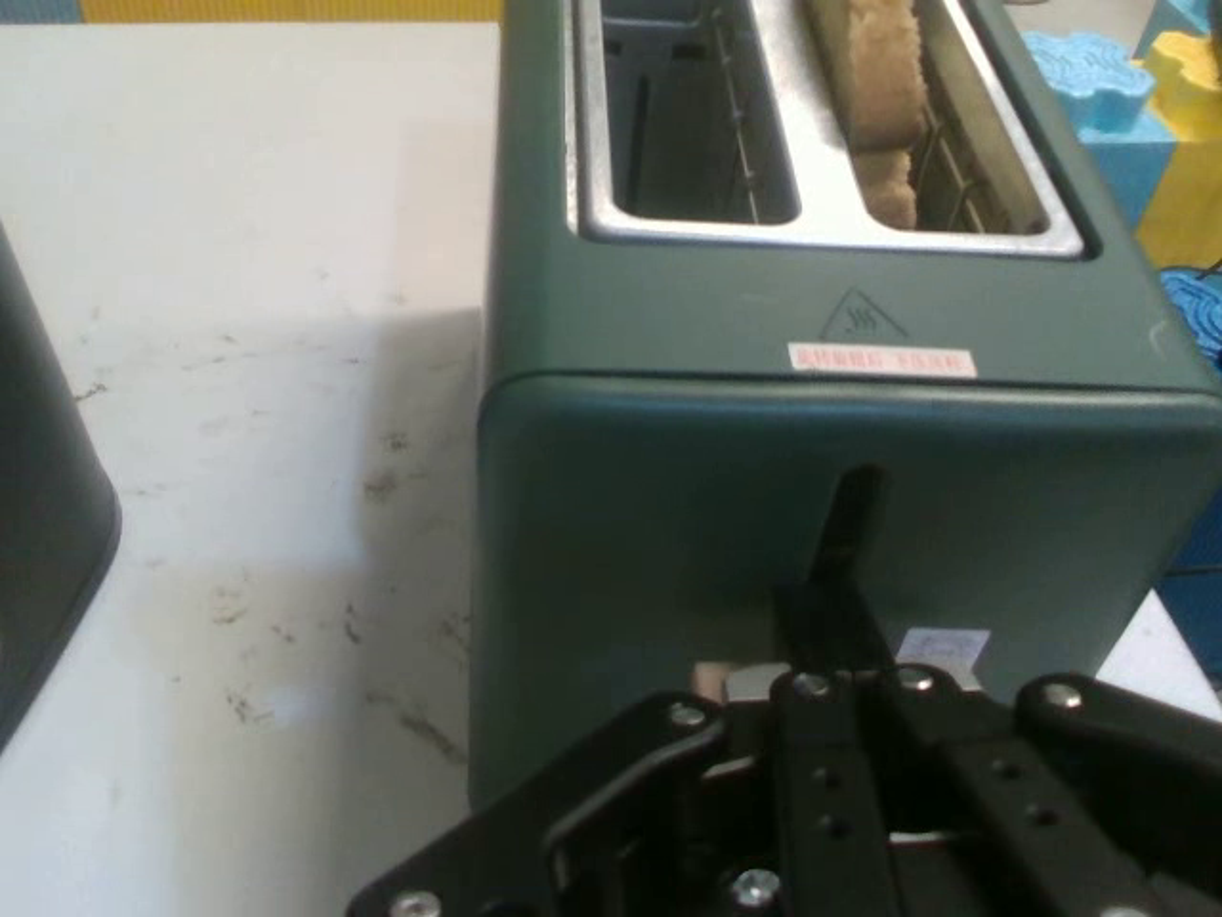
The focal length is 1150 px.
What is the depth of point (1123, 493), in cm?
19.2
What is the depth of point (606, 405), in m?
0.175
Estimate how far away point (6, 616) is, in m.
0.285
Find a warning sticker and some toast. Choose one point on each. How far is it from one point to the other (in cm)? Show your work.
Warning sticker: pixel (884, 358), depth ~ 18.4 cm
Toast: pixel (881, 88), depth ~ 21.9 cm
Difference across the image ~ 5.4 cm
Depth difference = 21.9 - 18.4 = 3.5 cm
Distance = sqrt(difference across the image**2 + depth difference**2) = sqrt(5.4**2 + 3.5**2) = 6.4 cm
